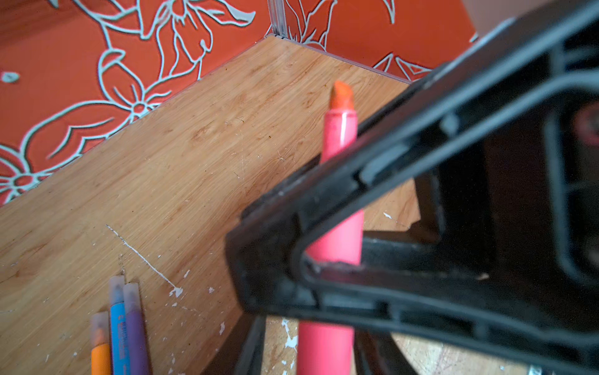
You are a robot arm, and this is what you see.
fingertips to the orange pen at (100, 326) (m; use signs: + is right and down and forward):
(-0.238, 0.167, 0.091)
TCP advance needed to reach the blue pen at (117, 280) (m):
0.133
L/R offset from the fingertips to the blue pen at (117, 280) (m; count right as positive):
-0.243
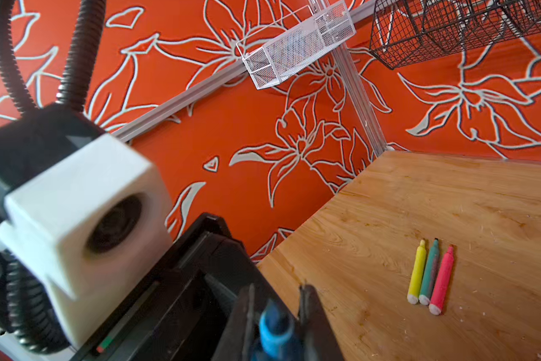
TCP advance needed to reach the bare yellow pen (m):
0.233
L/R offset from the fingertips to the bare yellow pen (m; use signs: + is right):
0.217
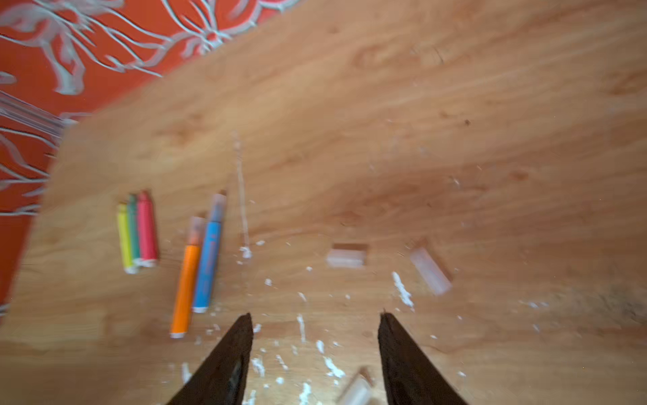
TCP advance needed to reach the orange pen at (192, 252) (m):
0.167
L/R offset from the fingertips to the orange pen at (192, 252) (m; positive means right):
-0.155
